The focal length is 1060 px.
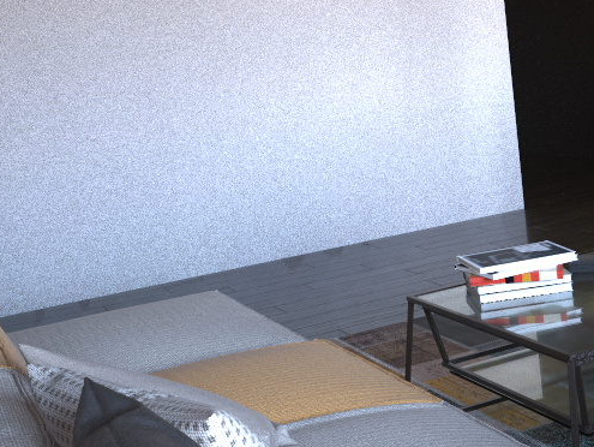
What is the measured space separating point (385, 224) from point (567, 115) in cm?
295

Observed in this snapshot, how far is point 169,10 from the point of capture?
5.48 metres

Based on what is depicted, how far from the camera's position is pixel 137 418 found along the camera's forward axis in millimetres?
1184

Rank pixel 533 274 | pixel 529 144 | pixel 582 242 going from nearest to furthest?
pixel 533 274 → pixel 582 242 → pixel 529 144

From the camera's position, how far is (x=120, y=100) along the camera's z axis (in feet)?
17.8

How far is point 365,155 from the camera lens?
5945 mm

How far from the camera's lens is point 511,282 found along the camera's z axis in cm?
270

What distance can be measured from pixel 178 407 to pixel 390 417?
840mm

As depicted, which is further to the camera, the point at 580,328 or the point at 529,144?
the point at 529,144

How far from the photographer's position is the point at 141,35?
544 centimetres

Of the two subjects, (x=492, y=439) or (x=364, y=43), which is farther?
(x=364, y=43)

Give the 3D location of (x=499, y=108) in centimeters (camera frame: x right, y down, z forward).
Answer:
(120, -68, 622)

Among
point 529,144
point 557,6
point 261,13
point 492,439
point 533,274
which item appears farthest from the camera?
point 529,144

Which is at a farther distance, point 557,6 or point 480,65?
point 557,6

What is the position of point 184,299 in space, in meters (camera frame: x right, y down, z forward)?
(-0.35, 0.24, 3.42)

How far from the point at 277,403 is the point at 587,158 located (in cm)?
649

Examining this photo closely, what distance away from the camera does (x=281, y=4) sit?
18.6ft

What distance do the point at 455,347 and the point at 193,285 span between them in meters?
2.04

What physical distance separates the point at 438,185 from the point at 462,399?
3.05 meters

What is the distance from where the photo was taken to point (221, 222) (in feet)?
18.7

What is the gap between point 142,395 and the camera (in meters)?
1.36

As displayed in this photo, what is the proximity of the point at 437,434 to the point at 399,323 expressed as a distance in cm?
225

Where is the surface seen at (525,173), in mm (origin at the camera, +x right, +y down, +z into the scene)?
(1693, -371, 7802)
